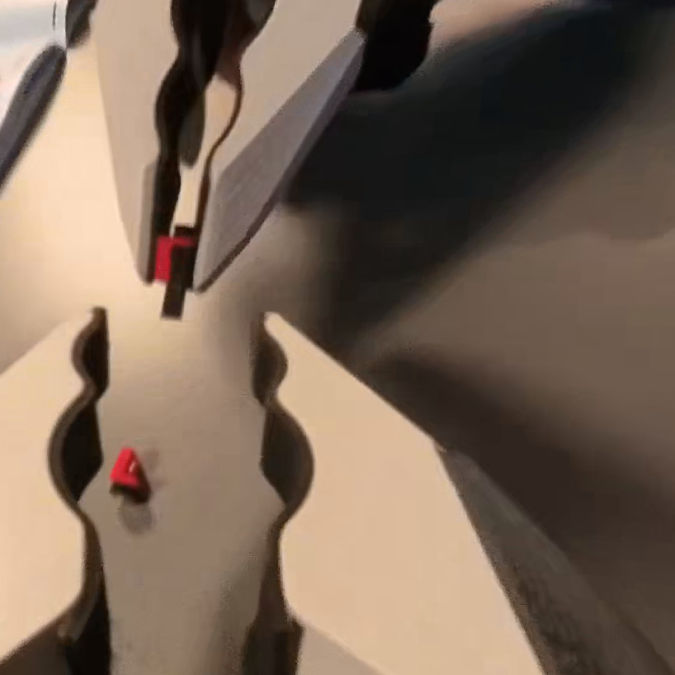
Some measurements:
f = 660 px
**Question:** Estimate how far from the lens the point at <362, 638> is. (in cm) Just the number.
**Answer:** 6.9

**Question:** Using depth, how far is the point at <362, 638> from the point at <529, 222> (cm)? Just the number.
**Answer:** 17.6

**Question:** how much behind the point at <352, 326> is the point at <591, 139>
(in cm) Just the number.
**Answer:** 4.1

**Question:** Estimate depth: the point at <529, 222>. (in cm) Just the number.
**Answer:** 22.4

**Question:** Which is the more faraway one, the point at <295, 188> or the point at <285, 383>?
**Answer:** point at <295, 188>

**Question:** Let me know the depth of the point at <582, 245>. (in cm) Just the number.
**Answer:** 21.7

